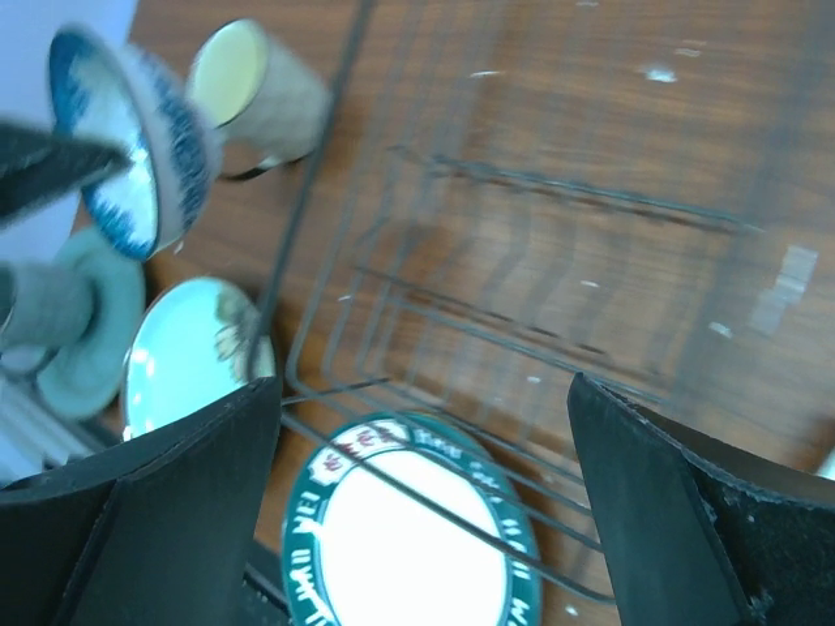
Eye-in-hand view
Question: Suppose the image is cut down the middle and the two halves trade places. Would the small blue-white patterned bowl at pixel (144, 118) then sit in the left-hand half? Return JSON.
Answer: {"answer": "no"}

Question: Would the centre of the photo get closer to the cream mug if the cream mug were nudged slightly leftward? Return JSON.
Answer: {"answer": "no"}

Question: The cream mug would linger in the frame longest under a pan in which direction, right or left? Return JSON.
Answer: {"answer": "left"}

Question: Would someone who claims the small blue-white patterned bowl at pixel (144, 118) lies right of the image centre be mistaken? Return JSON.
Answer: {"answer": "yes"}

